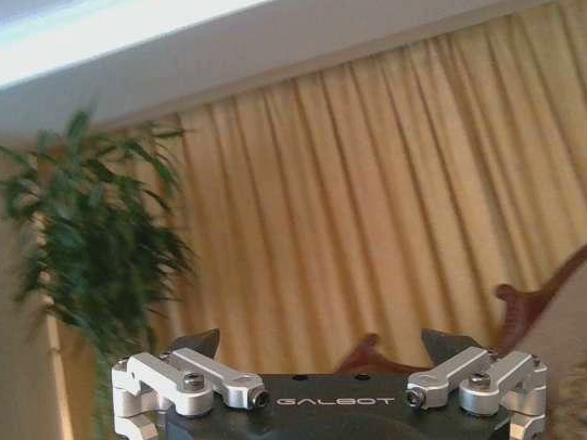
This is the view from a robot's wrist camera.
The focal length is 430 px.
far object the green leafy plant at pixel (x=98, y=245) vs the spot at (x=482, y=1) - The spot at (x=482, y=1).
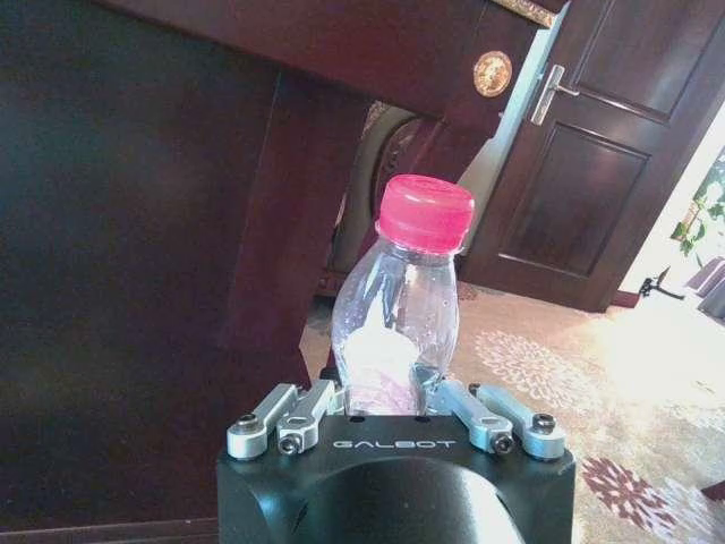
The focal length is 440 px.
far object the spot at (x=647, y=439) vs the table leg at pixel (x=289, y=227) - The spot at (x=647, y=439).
